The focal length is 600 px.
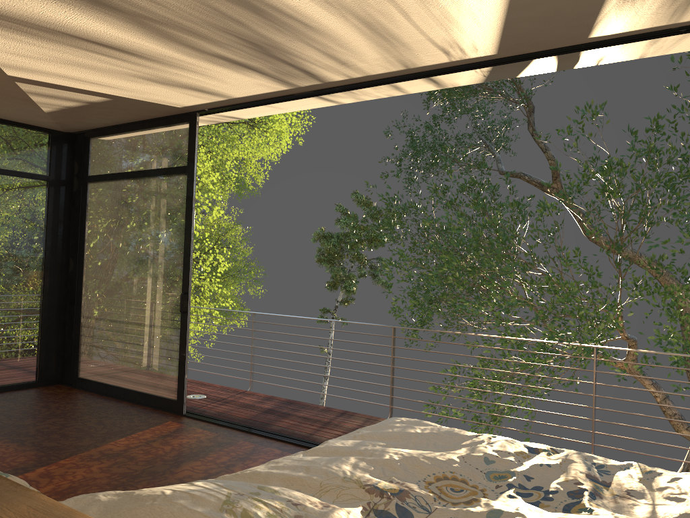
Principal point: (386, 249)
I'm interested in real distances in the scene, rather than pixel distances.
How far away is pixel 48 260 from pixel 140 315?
1.34 meters

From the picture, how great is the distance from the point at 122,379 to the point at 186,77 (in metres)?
3.03

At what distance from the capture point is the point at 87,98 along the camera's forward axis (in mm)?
4077

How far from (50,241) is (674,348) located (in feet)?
23.3

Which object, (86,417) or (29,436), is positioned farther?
(86,417)

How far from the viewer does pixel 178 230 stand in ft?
16.3

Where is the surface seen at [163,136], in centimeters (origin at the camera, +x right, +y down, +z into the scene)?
(-193, -98, 515)

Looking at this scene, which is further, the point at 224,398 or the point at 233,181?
the point at 233,181

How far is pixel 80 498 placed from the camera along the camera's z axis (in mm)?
1421

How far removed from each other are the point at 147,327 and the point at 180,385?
25.3 inches

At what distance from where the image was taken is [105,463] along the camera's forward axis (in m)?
3.65

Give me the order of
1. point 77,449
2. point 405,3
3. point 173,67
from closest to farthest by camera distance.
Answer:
point 405,3 < point 173,67 < point 77,449

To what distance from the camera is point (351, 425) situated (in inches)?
185

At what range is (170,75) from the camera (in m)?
3.48

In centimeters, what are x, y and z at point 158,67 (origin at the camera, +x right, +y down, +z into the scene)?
(-124, -99, 324)

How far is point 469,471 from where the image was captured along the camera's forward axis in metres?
1.96

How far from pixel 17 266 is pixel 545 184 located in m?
6.19

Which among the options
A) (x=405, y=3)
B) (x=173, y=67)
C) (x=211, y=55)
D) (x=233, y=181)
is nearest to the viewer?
(x=405, y=3)

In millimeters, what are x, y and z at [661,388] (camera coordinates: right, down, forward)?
(4407, 2215, 9561)

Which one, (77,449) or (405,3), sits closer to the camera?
(405,3)

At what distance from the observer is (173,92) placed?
403 cm

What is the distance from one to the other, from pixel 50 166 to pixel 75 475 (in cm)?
349

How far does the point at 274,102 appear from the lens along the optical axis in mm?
4529
